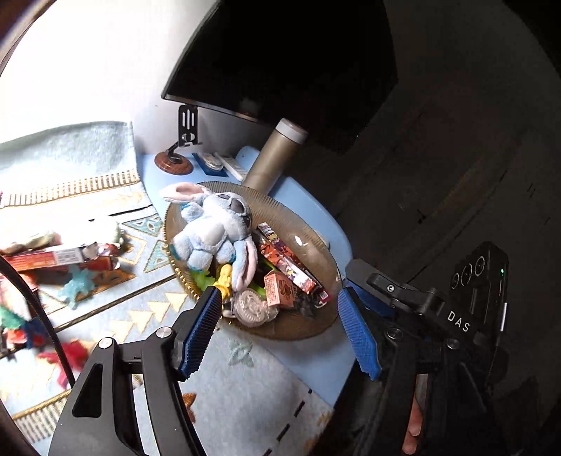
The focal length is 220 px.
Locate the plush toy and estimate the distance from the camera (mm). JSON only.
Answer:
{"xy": [210, 232], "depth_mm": 249}

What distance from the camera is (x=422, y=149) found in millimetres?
1454

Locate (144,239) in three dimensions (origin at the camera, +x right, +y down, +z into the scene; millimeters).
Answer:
(-186, 5, 261)

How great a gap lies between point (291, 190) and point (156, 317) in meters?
0.416

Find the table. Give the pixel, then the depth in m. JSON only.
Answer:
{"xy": [245, 386], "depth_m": 0.197}

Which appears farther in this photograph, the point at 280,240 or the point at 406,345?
the point at 280,240

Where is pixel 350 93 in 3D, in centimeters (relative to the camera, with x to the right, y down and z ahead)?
(23.5, -46.4, 56.9)

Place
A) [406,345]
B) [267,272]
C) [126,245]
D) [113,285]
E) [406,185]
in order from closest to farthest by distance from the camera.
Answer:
1. [406,345]
2. [113,285]
3. [126,245]
4. [267,272]
5. [406,185]

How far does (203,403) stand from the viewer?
159mm

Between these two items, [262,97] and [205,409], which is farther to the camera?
[262,97]

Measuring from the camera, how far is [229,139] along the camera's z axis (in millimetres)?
555

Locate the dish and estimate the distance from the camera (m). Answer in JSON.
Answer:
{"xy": [284, 223], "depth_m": 0.399}

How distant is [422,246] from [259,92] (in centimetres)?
200.3

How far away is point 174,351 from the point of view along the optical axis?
66 mm

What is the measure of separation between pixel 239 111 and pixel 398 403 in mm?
459

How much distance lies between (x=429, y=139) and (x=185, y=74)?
1.920 meters

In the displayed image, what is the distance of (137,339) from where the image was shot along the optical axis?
169 mm

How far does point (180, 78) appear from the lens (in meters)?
0.235

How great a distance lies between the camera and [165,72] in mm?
278

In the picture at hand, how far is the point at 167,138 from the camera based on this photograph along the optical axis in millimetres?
404
